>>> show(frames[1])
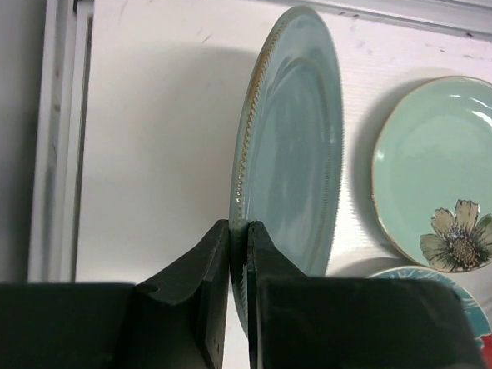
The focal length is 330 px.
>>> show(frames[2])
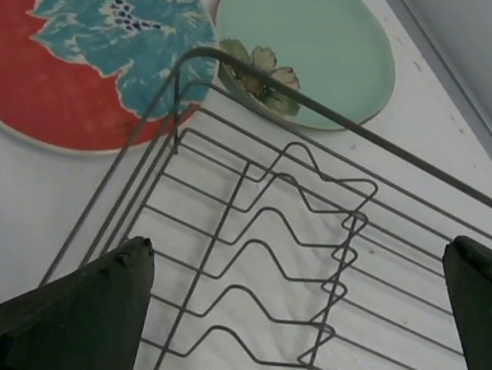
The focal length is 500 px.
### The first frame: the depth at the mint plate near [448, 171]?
0.333 m

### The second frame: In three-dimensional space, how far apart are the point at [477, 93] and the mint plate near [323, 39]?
0.220 m

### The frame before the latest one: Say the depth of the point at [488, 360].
0.323 m

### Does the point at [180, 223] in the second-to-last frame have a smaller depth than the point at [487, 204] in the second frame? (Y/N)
Y

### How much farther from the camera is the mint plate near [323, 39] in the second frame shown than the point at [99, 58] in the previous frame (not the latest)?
0.226 m

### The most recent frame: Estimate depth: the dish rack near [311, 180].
0.462 m

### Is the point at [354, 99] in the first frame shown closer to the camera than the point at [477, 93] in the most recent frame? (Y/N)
Y

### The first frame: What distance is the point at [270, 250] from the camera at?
0.104 m

